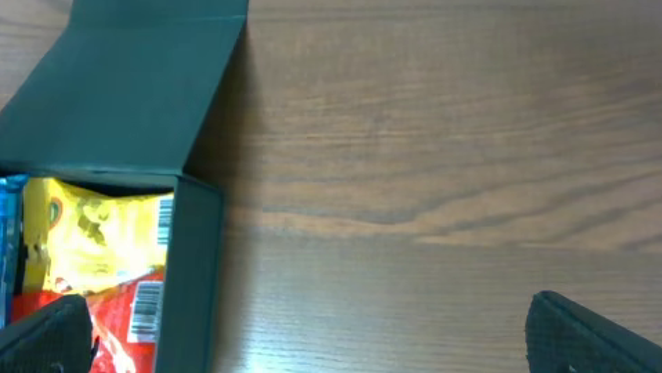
(1) What depth would a depth sensor at the camera report for pixel (x=216, y=285)? Tell me briefly.
Solution: Around 370 mm.
(2) Is pixel (x=122, y=17) nearer than 200 mm to the camera or not? Reply YES or NO.
Solution: NO
(3) Where along the depth axis is pixel (x=563, y=231), counting from the camera? Tell me briefly.
Solution: Estimated at 338 mm.
